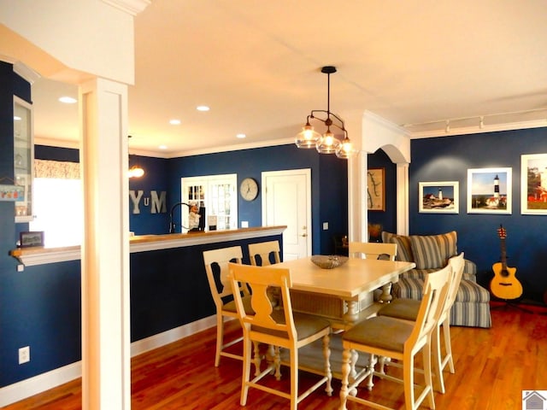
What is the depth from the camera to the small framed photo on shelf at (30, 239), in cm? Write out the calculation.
Edges: (19, 239), (44, 239)
True size parallel to the image plane ≈ 18.1 cm
Size in pixels = 44 - 19 = 25 px
Focal length ≈ 390 px
Distance from the camera = focal length * true size / size in pixels = 390 * 18.1 / 25 = 282.4 cm
